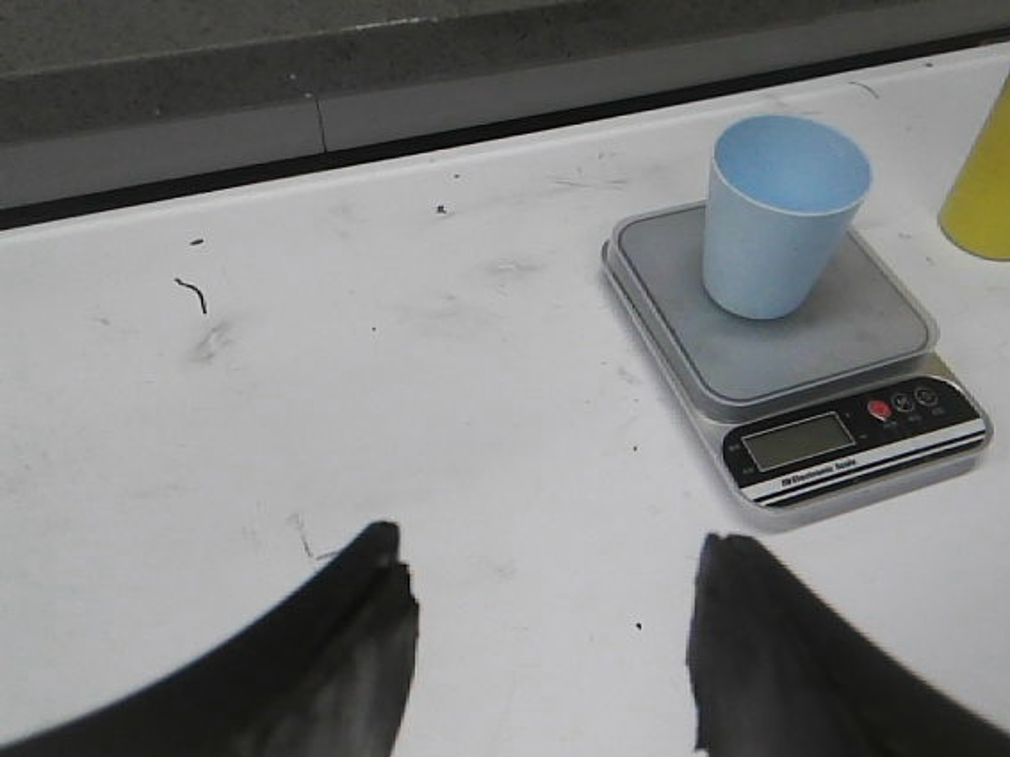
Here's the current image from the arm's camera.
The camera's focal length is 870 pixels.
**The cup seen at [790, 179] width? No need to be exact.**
Probably around 66 mm.

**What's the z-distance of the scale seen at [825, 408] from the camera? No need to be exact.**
The depth is 447 mm.

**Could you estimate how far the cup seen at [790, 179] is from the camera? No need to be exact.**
Maybe 446 mm.

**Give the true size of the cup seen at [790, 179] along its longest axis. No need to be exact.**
I'd say 100 mm.

